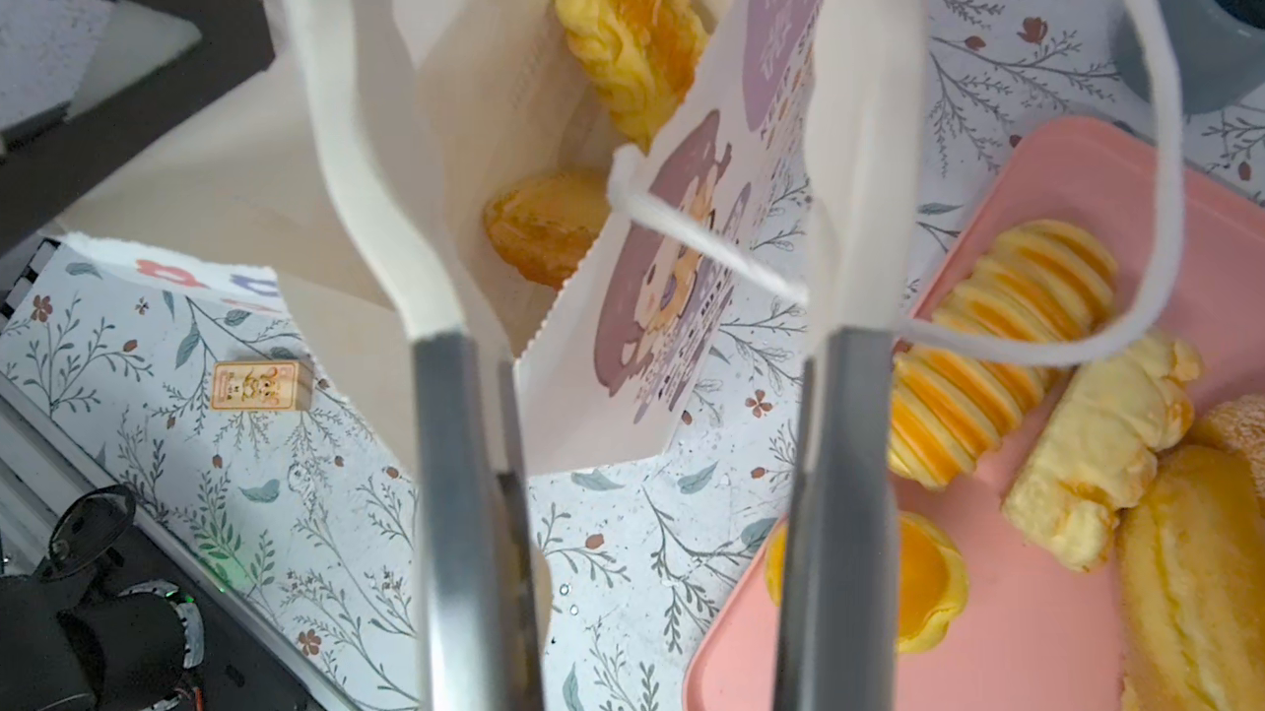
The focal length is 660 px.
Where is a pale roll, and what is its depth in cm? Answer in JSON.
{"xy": [1090, 452], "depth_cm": 29.2}
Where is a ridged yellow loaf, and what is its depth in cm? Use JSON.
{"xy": [629, 22], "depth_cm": 26.1}
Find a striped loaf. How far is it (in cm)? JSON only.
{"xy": [998, 330], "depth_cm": 32.2}
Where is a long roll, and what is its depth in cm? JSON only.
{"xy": [1202, 676], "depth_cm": 27.6}
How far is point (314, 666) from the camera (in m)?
0.394
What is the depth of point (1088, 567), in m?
0.292
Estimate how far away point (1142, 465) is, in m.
0.286
